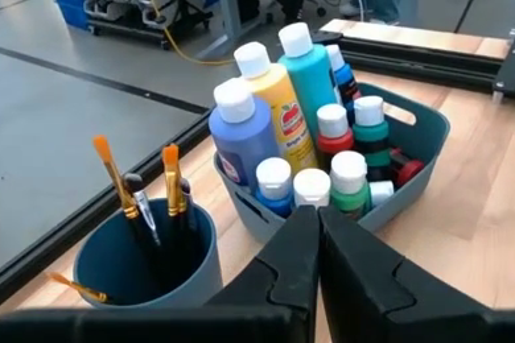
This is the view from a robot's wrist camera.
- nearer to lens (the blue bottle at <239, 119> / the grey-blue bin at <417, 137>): The blue bottle
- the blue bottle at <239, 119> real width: 0.047 metres
